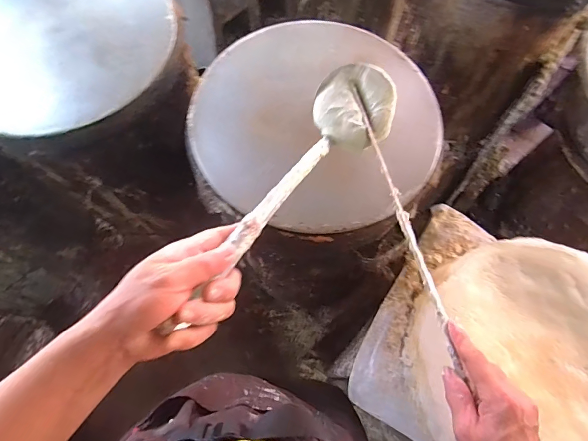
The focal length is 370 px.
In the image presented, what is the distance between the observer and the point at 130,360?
28.3cm

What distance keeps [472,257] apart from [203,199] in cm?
43.2

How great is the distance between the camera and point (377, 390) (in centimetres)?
62.2

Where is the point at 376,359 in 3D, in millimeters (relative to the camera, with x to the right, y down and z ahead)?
(144, 243, 643)

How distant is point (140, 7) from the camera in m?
0.671

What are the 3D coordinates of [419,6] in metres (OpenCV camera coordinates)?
(0.309, -0.525, 0.899)

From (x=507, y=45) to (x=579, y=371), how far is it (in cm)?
65.5

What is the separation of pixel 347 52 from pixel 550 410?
2.003ft

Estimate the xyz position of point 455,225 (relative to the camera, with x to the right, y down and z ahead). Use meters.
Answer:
(0.330, 0.011, 0.741)

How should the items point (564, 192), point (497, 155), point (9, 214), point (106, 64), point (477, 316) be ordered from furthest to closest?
point (497, 155) → point (564, 192) → point (9, 214) → point (106, 64) → point (477, 316)

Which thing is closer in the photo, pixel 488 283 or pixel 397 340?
pixel 488 283

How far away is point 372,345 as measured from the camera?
0.651 meters

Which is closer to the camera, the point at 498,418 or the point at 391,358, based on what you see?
the point at 498,418

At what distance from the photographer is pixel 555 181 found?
109.8 centimetres

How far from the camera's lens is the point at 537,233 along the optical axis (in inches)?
47.73

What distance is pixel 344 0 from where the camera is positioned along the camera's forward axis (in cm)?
103.8

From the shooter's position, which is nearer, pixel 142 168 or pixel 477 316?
pixel 477 316

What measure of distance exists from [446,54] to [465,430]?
0.828 metres

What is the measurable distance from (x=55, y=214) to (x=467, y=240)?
0.957m

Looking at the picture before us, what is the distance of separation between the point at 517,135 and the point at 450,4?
1.075 meters

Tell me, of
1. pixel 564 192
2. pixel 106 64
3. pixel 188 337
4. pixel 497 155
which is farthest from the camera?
pixel 497 155

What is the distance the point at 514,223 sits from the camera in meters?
1.292

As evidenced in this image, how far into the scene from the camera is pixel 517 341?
528mm
